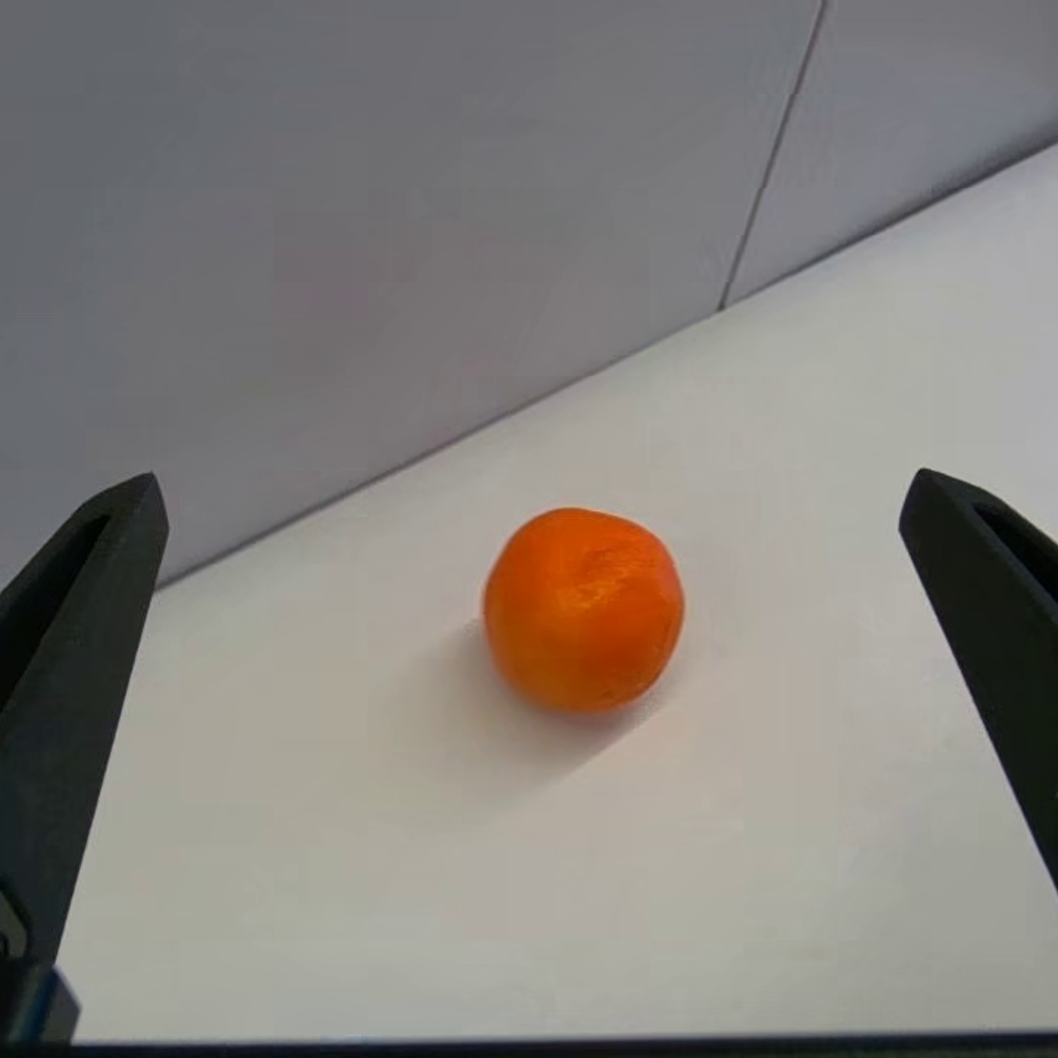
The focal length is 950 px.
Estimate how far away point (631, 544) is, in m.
0.35
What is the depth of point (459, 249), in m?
0.37
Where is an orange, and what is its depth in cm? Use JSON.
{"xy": [584, 610], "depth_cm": 33.3}
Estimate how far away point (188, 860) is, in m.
0.34
